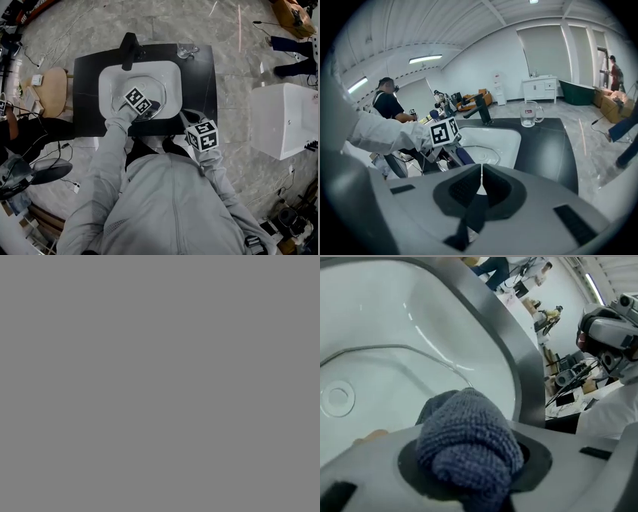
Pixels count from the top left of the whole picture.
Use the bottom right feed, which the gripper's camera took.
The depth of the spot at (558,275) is 92.8 in.
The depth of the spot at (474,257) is 62.9 in.
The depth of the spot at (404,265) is 4.1 in.
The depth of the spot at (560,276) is 92.8 in.
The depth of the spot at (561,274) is 90.7 in.
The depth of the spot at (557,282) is 99.6 in.
